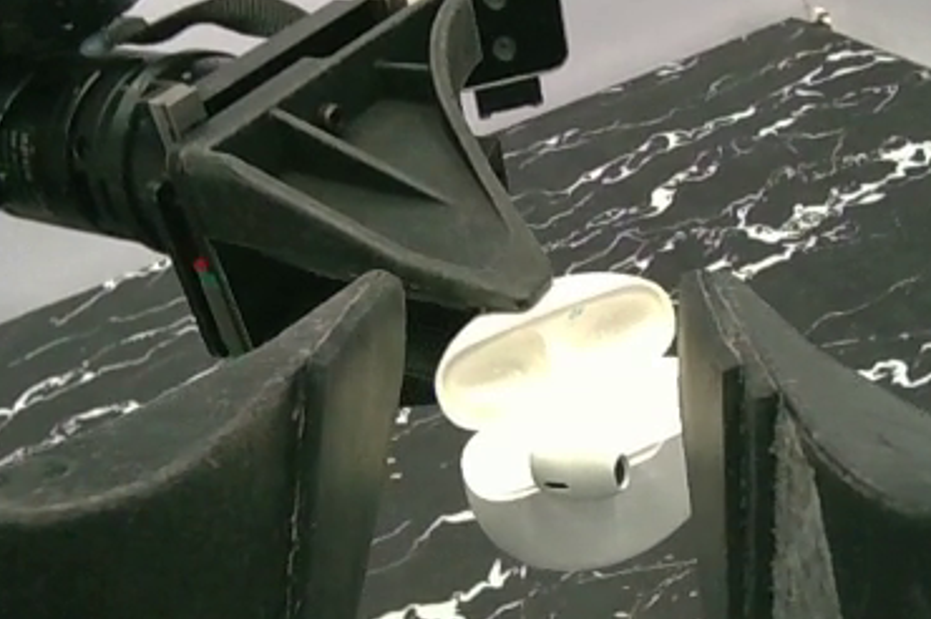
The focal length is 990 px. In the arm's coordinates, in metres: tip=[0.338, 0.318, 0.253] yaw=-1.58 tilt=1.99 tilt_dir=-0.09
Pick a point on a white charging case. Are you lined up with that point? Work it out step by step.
White charging case: at (567, 386)
Spot straight below the gripper: (582, 470)
Error right in the image ≈ -0.001 m
Error up in the image ≈ 0.018 m
Image right, in the arm's axes = (cos(yaw), sin(yaw)) = (cos(-1.58), sin(-1.58)) = (-0.009, -1.000)
Image up, in the arm's axes = (-sin(yaw), cos(yaw)) = (1.000, -0.009)
Move = error right · image right + error up · image up = -0.001 · (-0.009, -1.000) + 0.018 · (1.000, -0.009) = (0.018, 0.001) m
Target = tip + move = (0.338, 0.318) + (0.018, 0.001) = (0.356, 0.319) m
Distance to move = √(0.018² + 0.001²) = 0.018 m
Lined up (within 0.02 m)? 0.018 < 0.02, so yes
